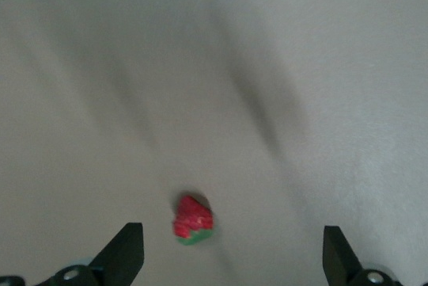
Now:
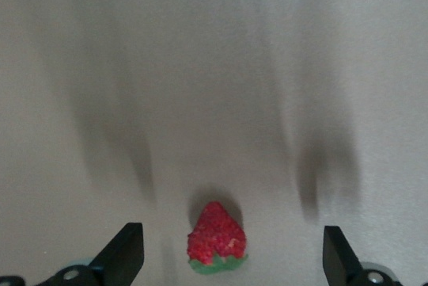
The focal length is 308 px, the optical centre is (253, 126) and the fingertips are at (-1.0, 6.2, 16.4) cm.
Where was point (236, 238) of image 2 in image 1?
[202, 216]
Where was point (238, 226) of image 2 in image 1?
[204, 207]
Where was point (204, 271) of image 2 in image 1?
[187, 242]
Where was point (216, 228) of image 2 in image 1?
[187, 213]
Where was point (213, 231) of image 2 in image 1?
[185, 216]
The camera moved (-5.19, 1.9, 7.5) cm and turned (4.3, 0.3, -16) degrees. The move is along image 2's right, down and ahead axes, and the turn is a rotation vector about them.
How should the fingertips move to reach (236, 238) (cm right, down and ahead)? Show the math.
Same point in image 1: (202, 216)
Lens distortion: small
With the camera's turn undone = (202, 216) rotated by (-4.3, -0.3, 16) degrees = (172, 223)
Shift in x = 172 - 236 = -64 px
Pixels from centre = 172 - 253 = -81 px
Depth = (focal length * move right - pixels from centre * move ahead) / shift = (308 * (-5.19) - (-81) * 7.5) / (-64) = (-1598.52 - (-607.5)) / (-64) = -991.02 / (-64) = 15.5 cm
Right of the camera = (x - centre x) * depth / focal length = (236 - 253) * 15.5 / 308 = -0.9 cm
Down from the camera = (y - centre y) * depth / focal length = (238 - 126) * 15.5 / 308 = 5.6 cm
From the fingertips = (right, down, depth) - fingertips = (-0.9, 5.6, 15.5) - (-1.0, 6.2, 16.4) = (0.1, -0.6, -0.9) cm
Between the fingers? yes
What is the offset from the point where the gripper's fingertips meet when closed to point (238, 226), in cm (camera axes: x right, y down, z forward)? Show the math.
Same point in image 1: (204, 207)
Lens distortion: small
With the camera's turn undone = (204, 207) rotated by (-4.3, -0.3, 16) degrees = (177, 215)
Shift in x = 177 - 238 = -61 px
Pixels from centre = 177 - 253 = -76 px
Depth = (focal length * move right - pixels from centre * move ahead) / shift = (308 * (-5.19) - (-76) * 7.5) / (-61) = (-1598.52 - (-570)) / (-61) = -1028.52 / (-61) = 16.9 cm
Right of the camera = (x - centre x) * depth / focal length = (238 - 253) * 16.9 / 308 = -0.8 cm
Down from the camera = (y - centre y) * depth / focal length = (226 - 126) * 16.9 / 308 = 5.5 cm
From the fingertips = (right, down, depth) - fingertips = (-0.8, 5.5, 16.9) - (-1.0, 6.2, 16.4) = (0.2, -0.7, 0.5) cm
Between the fingers? maybe
